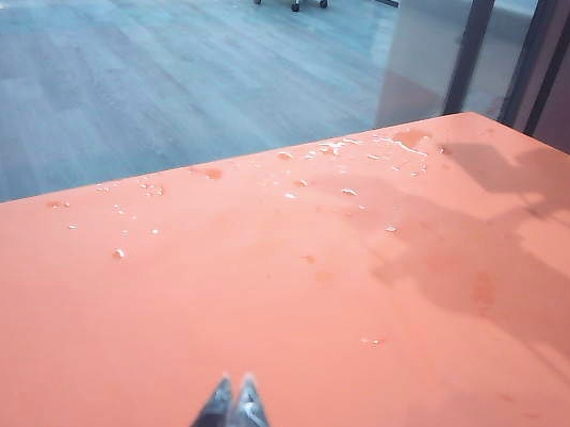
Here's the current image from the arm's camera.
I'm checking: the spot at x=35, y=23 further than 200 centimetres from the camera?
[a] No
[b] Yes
[b] Yes
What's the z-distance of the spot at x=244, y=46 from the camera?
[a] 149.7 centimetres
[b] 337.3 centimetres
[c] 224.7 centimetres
[b] 337.3 centimetres
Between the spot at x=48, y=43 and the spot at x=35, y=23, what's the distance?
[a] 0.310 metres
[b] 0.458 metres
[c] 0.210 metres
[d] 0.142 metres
[b] 0.458 metres
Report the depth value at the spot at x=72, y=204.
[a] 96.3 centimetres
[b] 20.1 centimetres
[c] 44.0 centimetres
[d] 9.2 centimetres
[c] 44.0 centimetres
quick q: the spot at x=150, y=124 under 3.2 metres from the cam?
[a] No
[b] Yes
[b] Yes
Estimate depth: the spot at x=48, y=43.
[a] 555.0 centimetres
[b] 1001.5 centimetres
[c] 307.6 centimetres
[c] 307.6 centimetres
